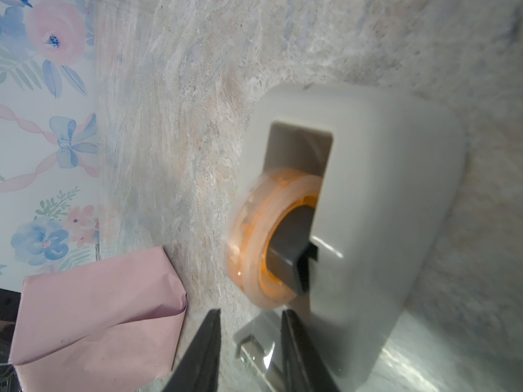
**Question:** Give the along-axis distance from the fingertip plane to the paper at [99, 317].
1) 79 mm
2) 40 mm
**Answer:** 1

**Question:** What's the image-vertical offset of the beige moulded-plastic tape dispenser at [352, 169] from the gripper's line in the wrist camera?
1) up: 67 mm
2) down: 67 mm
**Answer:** 1

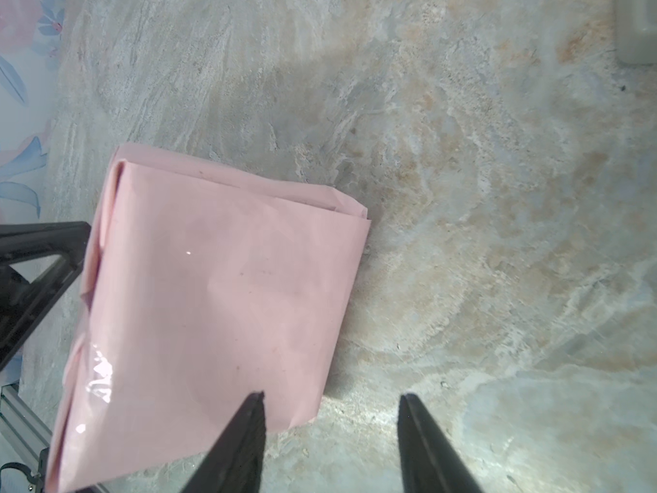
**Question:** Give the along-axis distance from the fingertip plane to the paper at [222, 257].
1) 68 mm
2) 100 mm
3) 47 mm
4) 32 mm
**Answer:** 1

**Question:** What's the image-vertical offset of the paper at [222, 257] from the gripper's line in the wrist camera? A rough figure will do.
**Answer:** Up: 7 mm.

